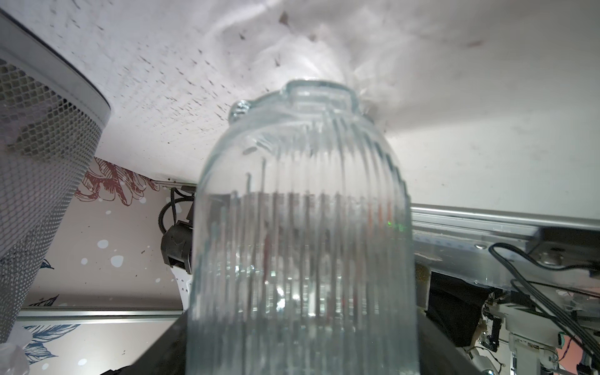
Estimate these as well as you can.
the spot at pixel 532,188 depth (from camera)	10.7 cm
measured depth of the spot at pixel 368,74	7.4 cm
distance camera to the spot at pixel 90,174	56.4 cm
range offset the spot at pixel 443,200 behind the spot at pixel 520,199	3.1 cm
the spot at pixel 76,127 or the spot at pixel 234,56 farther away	the spot at pixel 76,127
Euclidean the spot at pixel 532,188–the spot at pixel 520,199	1.7 cm
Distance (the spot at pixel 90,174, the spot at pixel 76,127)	59.2 cm
